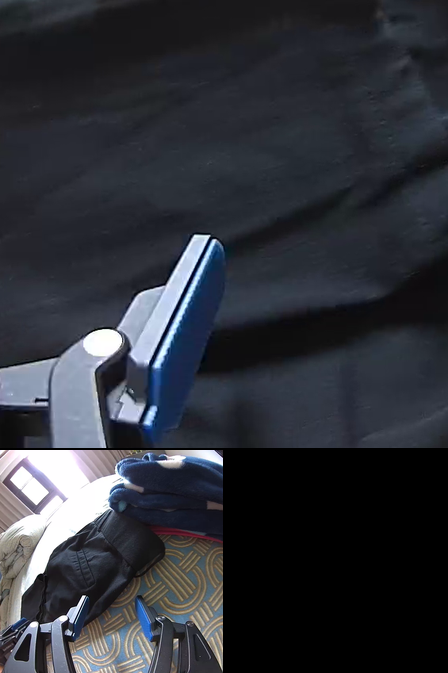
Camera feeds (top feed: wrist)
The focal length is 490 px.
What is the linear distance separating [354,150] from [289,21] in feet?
0.203

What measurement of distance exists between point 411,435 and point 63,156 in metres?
0.155

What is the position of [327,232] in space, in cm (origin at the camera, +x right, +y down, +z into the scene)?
(3.1, 0.3, 14.8)

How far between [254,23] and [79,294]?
0.122 metres

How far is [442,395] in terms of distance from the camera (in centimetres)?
12.0

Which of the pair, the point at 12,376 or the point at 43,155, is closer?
the point at 12,376

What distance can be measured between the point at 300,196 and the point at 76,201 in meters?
0.083

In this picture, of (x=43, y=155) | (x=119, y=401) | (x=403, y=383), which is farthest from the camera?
(x=43, y=155)

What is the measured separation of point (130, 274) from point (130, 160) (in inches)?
1.71

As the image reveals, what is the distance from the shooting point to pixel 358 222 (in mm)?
146

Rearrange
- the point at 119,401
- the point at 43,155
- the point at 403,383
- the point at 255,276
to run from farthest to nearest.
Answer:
the point at 43,155, the point at 255,276, the point at 403,383, the point at 119,401

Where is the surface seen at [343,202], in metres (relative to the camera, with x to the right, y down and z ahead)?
(0.038, -0.007, 0.151)

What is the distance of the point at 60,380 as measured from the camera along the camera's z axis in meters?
0.076

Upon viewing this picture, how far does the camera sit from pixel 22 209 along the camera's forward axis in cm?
18.0

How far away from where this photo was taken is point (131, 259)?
0.165 meters

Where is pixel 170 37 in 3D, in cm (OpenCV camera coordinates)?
(-2.4, -7.4, 18.9)

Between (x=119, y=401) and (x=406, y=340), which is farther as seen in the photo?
(x=406, y=340)

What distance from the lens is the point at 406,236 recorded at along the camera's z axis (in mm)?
138

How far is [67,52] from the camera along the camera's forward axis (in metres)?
0.198

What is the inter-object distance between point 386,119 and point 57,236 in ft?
0.415

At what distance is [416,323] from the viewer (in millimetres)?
128

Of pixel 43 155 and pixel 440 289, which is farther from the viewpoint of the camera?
pixel 43 155

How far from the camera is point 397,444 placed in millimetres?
120
